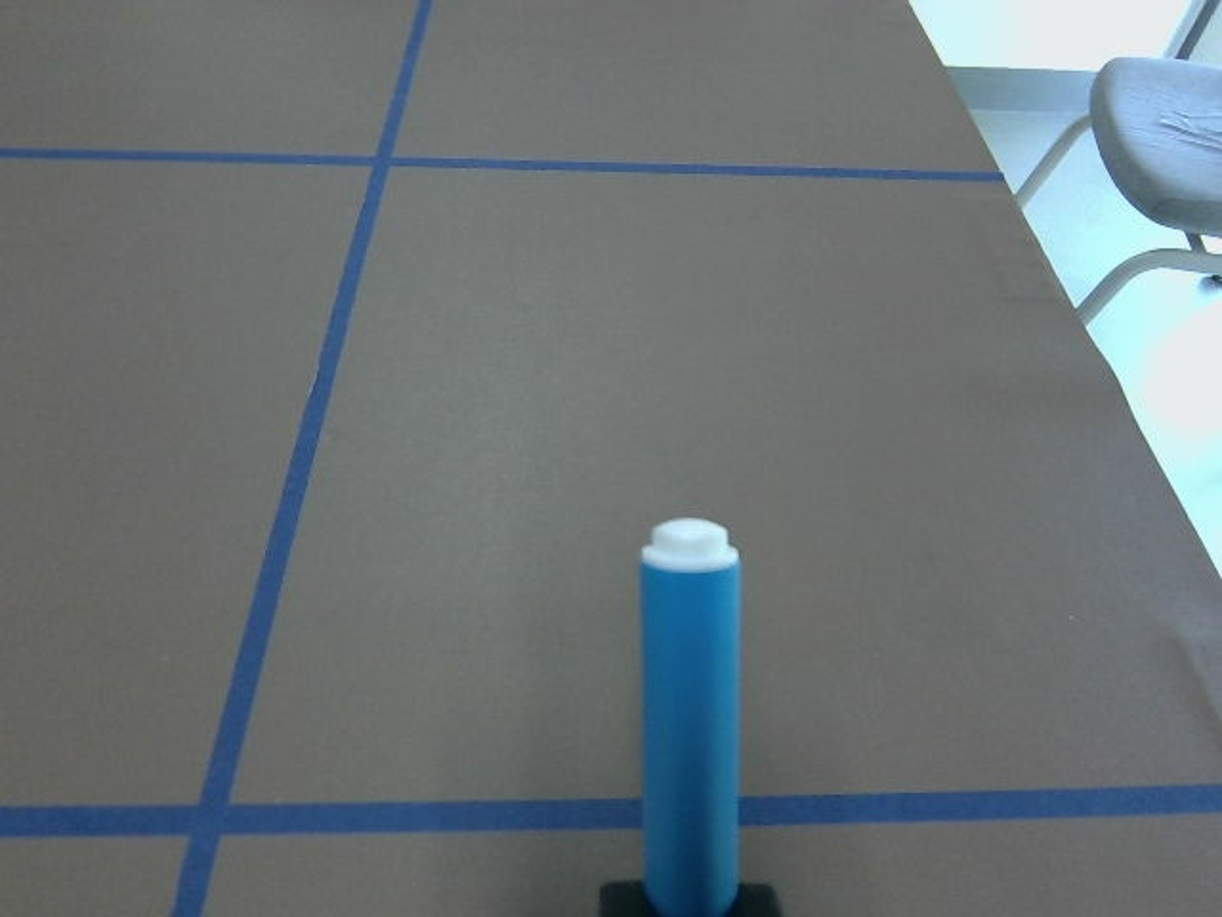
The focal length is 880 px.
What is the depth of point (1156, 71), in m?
1.579
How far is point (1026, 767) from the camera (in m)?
0.325
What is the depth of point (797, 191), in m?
0.555
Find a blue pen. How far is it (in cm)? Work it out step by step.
Pixel: (690, 564)
Edge pixels: (644, 718), (737, 718)
Apparent size = 737 - 644 = 93 px
True size: about 2.1 cm
Distance = focal length * true size / apparent size = 880 * 2.1 / 93 = 19.9 cm
